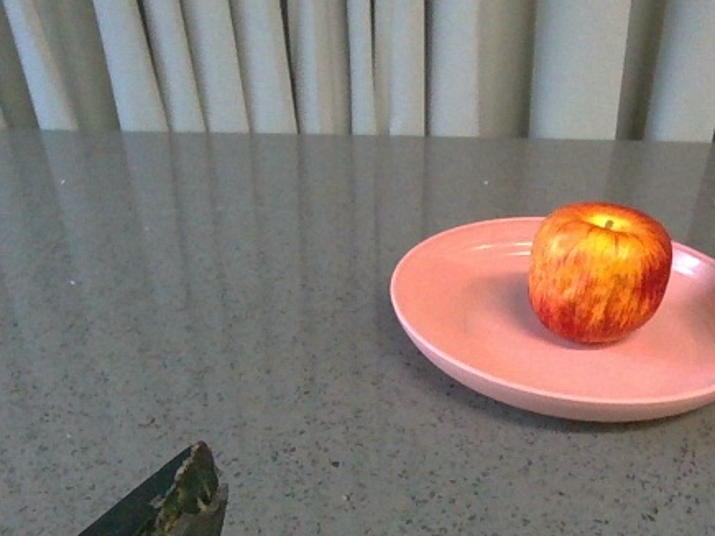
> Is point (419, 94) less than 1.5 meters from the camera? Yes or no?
yes
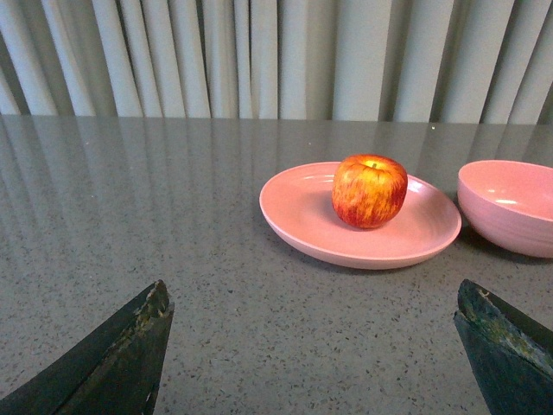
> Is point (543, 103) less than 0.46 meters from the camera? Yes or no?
no
